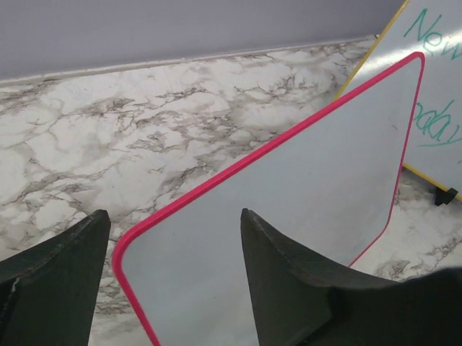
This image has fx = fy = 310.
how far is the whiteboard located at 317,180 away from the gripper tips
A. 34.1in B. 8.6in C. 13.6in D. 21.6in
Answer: B. 8.6in
